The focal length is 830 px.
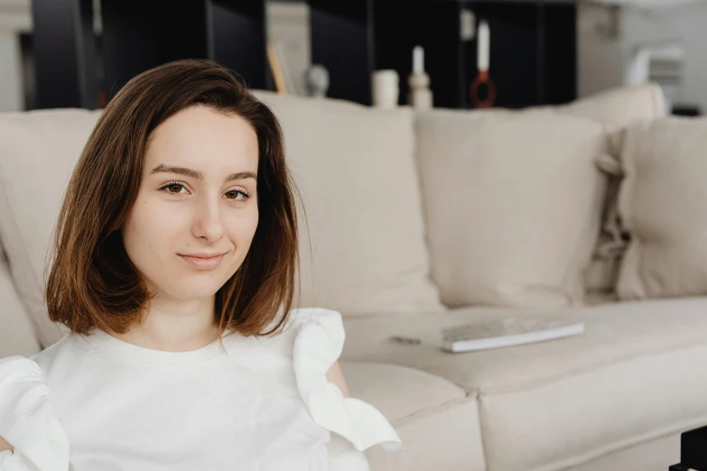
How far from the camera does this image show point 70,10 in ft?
7.79

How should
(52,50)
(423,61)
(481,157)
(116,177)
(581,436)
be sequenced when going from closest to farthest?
(116,177)
(581,436)
(481,157)
(52,50)
(423,61)

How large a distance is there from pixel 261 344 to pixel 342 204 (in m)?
0.73

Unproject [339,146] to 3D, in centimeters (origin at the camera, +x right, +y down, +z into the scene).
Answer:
(-3, -19, 179)

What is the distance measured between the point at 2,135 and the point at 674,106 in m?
4.61

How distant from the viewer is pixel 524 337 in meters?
1.51

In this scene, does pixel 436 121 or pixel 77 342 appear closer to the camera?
pixel 77 342

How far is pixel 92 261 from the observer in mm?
978

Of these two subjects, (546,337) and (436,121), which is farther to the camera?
(436,121)

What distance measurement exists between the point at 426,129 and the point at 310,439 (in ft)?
3.85

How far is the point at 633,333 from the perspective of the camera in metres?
1.59

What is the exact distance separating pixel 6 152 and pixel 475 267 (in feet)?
3.51

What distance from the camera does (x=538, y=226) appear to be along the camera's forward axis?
6.59ft

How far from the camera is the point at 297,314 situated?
1132 millimetres

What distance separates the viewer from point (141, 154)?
94 cm

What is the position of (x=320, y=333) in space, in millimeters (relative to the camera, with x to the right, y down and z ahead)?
(-44, 130, 1098)

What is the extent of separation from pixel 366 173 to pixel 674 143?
2.54 feet

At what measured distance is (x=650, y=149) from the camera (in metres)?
2.03

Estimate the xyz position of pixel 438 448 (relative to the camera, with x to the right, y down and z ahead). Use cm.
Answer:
(13, 31, 122)

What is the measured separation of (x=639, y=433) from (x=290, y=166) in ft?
2.73

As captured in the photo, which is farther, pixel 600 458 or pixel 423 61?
pixel 423 61

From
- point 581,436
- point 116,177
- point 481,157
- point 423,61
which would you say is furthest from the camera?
point 423,61

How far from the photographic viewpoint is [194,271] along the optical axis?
3.14ft
